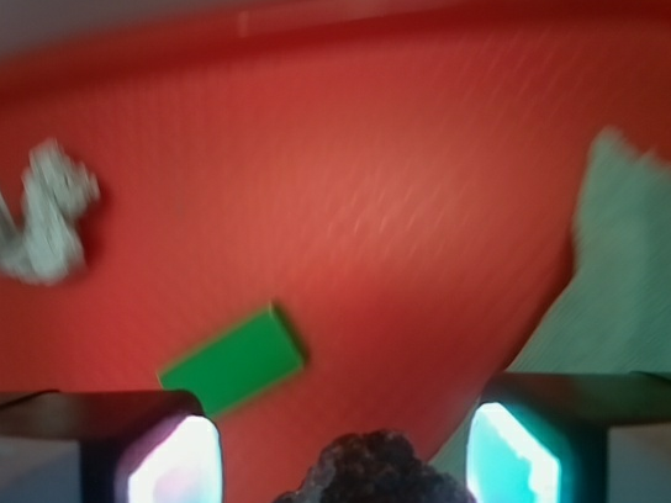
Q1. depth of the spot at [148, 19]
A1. 0.181 m

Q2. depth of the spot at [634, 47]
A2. 0.168 m

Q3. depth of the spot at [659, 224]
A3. 0.161 m

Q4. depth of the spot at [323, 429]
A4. 0.183 m

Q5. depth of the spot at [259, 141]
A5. 0.188 m

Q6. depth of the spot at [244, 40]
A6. 0.180 m

